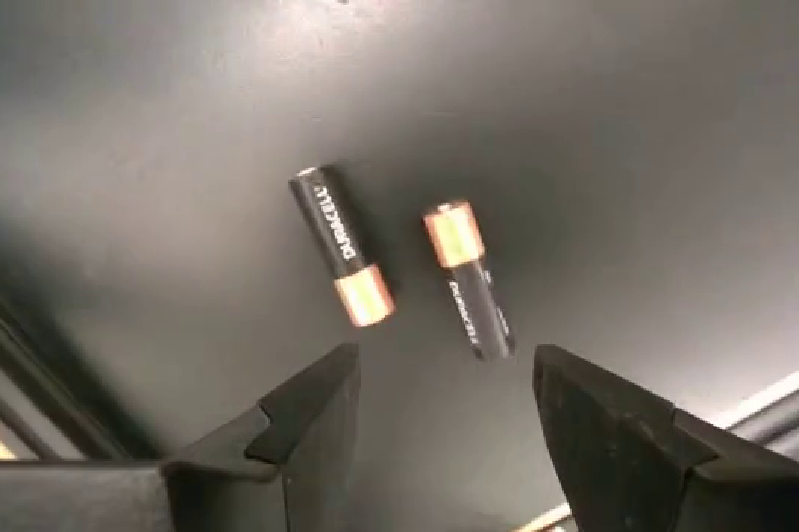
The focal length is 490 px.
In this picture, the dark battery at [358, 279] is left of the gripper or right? Left.
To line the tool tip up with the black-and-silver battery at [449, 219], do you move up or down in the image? Up.
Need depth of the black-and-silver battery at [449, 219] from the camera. 15.3 cm.
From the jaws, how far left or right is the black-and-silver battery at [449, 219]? Right: 0.4 cm.
